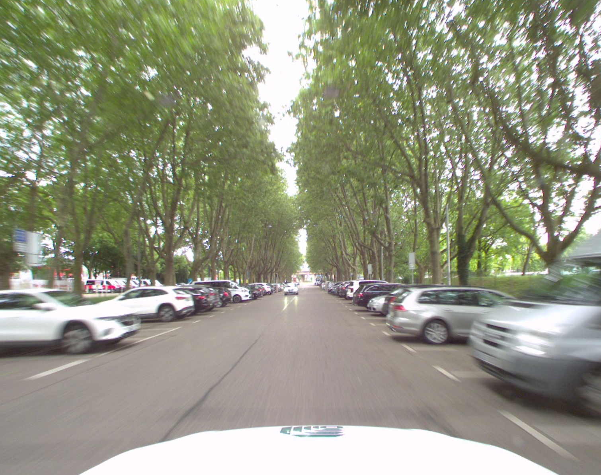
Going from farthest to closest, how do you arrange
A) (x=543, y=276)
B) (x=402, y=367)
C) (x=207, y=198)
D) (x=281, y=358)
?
(x=207, y=198), (x=281, y=358), (x=402, y=367), (x=543, y=276)

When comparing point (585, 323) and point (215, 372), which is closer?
point (585, 323)

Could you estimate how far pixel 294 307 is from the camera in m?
22.3

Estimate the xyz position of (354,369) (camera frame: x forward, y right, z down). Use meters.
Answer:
(6.41, 0.92, 2.24)

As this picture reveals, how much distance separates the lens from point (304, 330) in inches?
460

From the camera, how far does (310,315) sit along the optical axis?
55.7 ft

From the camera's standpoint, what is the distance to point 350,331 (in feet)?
37.5

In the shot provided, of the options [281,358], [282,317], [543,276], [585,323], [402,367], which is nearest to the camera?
[585,323]

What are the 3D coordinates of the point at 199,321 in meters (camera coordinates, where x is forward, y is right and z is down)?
(16.20, -4.32, 3.53)

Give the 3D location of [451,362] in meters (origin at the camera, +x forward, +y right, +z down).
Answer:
(6.98, 2.82, 2.30)

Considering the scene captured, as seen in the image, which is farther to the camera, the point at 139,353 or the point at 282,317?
the point at 282,317

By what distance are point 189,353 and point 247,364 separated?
2.15 meters

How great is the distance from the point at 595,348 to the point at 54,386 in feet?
24.4

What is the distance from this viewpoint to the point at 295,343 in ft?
30.6

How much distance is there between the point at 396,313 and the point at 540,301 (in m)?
4.90

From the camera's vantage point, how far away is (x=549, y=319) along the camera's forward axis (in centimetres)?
432

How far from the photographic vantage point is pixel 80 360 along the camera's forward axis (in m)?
8.15

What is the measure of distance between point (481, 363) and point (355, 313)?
13023 mm

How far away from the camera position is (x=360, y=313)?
59.6 ft

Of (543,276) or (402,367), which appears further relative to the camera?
(402,367)

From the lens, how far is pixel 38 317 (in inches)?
351

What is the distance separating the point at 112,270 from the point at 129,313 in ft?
244

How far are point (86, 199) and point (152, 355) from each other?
84.6 feet
